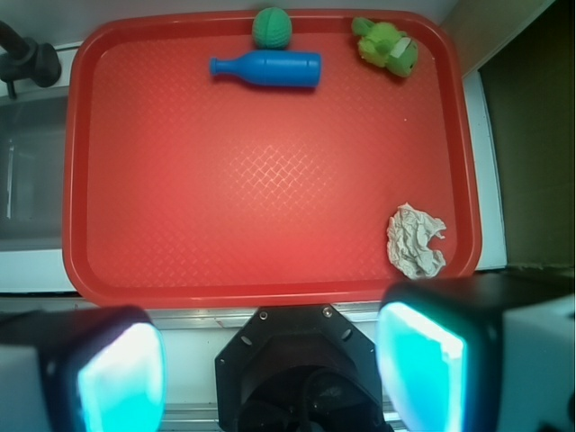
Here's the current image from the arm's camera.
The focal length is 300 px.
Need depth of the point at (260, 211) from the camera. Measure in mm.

308 millimeters

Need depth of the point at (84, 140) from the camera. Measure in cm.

30.7 centimeters

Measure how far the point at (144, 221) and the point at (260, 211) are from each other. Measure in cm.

12.1 centimeters

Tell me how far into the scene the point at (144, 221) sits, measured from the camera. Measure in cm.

30.6 centimeters

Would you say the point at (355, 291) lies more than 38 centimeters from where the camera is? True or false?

False

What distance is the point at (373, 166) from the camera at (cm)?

31.5 centimeters

